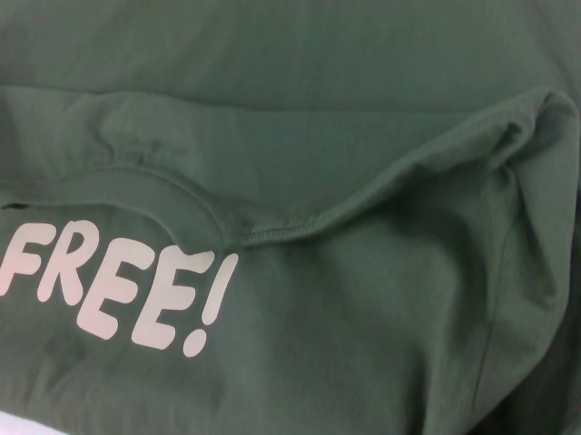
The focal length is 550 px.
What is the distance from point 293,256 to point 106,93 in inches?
7.62

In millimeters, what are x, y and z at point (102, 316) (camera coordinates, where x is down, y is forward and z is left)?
(53, 301, 105)

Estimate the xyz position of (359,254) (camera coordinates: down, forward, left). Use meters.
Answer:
(0.016, 0.249, -0.029)

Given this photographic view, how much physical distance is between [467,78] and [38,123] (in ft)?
0.951

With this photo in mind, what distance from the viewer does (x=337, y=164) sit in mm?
275

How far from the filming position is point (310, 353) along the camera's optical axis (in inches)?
9.39

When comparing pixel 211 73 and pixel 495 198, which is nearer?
pixel 495 198

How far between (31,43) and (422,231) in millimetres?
350

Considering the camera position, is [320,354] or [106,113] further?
[106,113]

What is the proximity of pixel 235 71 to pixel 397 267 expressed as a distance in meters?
0.163

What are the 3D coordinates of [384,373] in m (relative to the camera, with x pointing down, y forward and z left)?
(0.063, 0.224, -0.036)

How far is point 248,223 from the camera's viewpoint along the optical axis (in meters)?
0.282

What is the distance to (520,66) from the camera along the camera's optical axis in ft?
0.828

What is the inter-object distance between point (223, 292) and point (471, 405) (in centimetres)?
12.5

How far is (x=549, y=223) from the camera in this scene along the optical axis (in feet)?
0.724

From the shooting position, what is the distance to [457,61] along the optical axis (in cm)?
26.7

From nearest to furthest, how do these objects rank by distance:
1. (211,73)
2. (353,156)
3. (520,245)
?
(520,245)
(353,156)
(211,73)

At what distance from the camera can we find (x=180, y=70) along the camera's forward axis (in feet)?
1.145

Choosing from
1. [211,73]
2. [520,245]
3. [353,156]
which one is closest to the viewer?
[520,245]

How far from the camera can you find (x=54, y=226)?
1.128ft

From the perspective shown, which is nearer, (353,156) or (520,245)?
(520,245)

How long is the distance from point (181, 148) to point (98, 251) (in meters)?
0.077

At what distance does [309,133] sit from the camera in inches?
11.39
